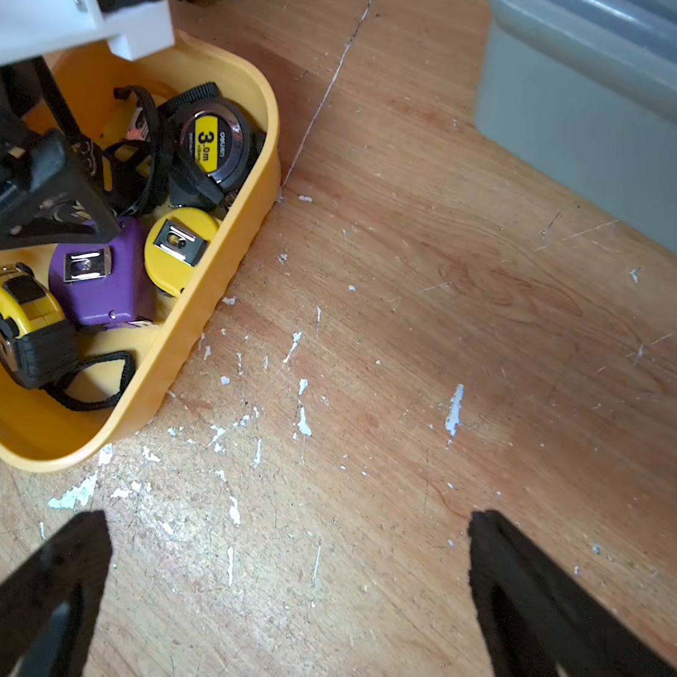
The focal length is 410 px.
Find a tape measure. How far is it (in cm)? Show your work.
Location: (182, 234)
Opposite edges: (154, 282), (196, 209)
Size in pixels = sqrt((196 - 154)^2 + (282 - 209)^2) = 84 px
Real size ≈ 5.2 cm
Depth = focal length * real size / size in pixels = 410 * 5.2 / 84 = 25.4 cm
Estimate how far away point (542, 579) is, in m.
0.071
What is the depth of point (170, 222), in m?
0.264
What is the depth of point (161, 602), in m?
0.246
